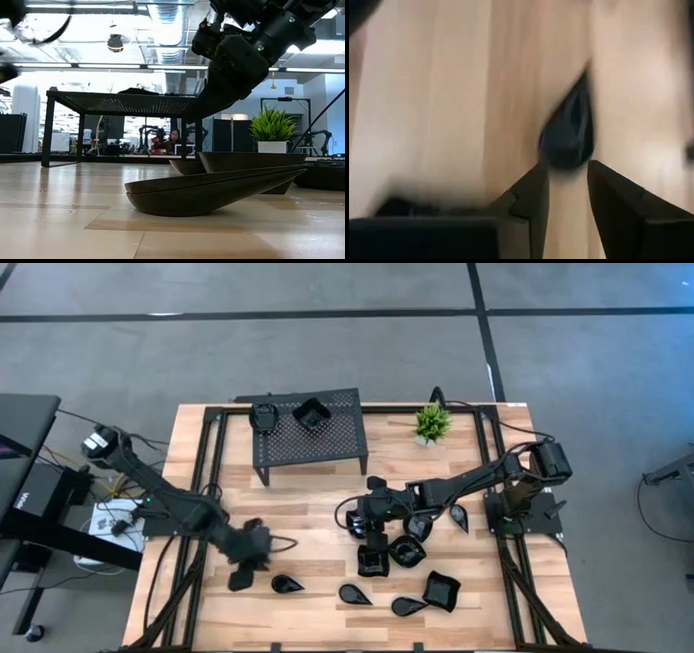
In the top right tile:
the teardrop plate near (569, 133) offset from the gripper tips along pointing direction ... 87 millimeters.
